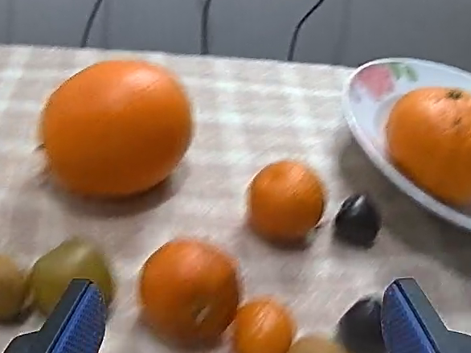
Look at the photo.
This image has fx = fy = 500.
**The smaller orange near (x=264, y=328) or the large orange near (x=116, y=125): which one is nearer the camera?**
smaller orange

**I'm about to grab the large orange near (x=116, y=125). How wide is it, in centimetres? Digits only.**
7.2

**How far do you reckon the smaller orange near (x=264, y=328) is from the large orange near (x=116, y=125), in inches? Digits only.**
4.1

